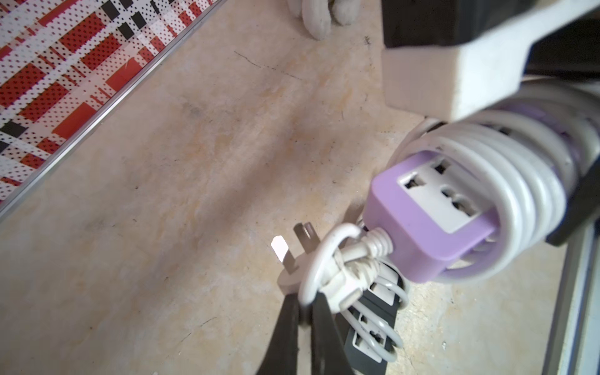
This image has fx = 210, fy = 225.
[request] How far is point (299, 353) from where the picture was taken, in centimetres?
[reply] The camera is 26 cm from point (299, 353).
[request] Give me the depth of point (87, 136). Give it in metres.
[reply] It's roughly 0.35 m from the lens.
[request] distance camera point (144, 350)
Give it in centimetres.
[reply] It's about 26 cm away.
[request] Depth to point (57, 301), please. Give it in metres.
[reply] Roughly 0.28 m from the viewpoint.
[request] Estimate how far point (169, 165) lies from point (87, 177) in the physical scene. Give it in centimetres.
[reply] Looks like 13 cm.
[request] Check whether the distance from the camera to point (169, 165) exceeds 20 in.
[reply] No.
